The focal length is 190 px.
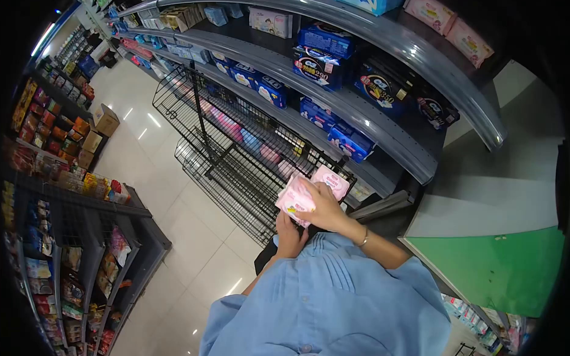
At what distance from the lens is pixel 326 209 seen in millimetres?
393

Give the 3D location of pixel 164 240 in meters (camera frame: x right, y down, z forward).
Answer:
(-1.039, 0.523, 1.288)

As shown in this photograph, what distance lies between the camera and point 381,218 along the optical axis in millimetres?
947

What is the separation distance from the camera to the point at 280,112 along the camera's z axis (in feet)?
2.325

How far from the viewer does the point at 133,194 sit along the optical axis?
1415 millimetres

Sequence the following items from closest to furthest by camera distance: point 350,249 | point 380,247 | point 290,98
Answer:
1. point 380,247
2. point 350,249
3. point 290,98

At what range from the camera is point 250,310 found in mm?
246

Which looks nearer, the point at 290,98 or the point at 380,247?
the point at 380,247

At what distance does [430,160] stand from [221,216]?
54.22 inches

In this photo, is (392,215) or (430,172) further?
(392,215)

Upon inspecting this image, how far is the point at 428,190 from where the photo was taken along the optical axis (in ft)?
2.122

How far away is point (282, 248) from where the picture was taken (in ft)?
1.631

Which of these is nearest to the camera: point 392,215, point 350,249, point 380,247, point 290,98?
point 380,247

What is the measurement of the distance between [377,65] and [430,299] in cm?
47.6

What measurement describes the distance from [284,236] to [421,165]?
41.9 centimetres

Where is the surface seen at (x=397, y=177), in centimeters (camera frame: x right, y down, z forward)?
(42.7, -0.4, 61.5)

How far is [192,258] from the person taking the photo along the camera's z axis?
1320 millimetres

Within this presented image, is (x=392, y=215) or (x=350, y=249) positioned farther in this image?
(x=392, y=215)

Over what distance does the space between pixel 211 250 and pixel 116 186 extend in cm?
111.2

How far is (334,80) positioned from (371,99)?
0.384ft

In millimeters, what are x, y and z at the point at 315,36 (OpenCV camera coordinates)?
(67, -316, 324)

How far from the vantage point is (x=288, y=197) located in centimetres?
43.5

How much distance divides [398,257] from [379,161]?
1.269 feet
